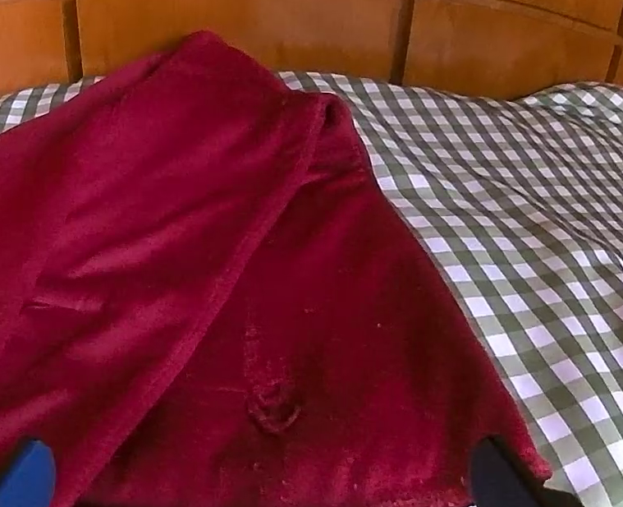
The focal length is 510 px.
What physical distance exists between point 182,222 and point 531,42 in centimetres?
60.1

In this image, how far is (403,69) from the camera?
25.40 inches

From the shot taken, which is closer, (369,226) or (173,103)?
(369,226)

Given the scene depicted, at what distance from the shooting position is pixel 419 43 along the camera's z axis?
2.044 feet

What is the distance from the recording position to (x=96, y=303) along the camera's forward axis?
0.242 meters

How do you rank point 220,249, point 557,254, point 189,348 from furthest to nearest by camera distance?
point 557,254 > point 220,249 > point 189,348

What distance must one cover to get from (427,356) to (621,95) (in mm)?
604

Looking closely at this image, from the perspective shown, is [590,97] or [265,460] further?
[590,97]

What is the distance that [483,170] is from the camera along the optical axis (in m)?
0.467

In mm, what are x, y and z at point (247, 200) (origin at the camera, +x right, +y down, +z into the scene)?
(-40, -34, 320)

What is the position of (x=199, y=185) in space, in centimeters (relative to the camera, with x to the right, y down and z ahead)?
(-7.4, -4.6, 32.9)

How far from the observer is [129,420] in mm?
190

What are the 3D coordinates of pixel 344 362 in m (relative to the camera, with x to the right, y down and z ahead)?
(0.016, 0.050, 0.231)

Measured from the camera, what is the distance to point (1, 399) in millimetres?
191

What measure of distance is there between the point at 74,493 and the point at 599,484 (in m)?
0.238

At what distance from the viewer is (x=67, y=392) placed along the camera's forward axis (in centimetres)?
19.7

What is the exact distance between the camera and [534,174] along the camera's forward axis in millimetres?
482

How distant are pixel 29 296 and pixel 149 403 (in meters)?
0.102

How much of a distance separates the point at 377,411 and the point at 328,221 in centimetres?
14.0

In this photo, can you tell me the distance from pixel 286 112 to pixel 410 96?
0.680ft

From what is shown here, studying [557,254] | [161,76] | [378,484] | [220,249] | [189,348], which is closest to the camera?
[378,484]

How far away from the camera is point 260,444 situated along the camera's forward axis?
0.193 m

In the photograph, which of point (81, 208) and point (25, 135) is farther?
point (25, 135)
